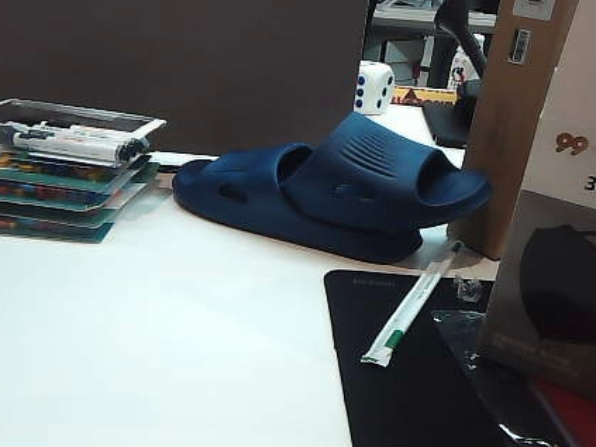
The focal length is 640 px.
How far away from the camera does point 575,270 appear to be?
392 mm

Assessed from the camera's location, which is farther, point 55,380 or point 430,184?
point 430,184

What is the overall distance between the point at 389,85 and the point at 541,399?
871mm

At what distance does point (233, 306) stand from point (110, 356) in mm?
108

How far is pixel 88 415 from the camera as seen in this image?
14.31 inches

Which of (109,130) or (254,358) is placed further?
(109,130)

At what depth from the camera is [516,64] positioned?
580mm

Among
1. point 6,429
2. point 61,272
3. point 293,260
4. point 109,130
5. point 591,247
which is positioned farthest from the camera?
point 109,130

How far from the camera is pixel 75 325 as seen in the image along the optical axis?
44.9cm

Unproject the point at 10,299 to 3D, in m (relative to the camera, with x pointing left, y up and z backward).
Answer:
(0.213, -0.057, -0.471)

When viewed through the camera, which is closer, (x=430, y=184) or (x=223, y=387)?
(x=223, y=387)

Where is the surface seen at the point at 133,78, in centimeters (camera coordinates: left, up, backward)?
(19.2, 16.8, -74.6)

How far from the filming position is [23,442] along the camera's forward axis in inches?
13.34

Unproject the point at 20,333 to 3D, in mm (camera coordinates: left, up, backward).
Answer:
(190, -75, -433)

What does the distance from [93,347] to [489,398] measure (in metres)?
0.261

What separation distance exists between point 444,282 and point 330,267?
0.100 meters

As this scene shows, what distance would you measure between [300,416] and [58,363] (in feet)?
0.522

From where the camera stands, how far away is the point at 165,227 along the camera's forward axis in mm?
623

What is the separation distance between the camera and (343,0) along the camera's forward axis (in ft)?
2.370

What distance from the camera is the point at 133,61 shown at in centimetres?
73.9

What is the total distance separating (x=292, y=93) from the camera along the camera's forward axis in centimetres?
76.0

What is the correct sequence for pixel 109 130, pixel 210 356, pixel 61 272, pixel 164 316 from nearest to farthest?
pixel 210 356
pixel 164 316
pixel 61 272
pixel 109 130

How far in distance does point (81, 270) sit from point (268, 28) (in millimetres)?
361
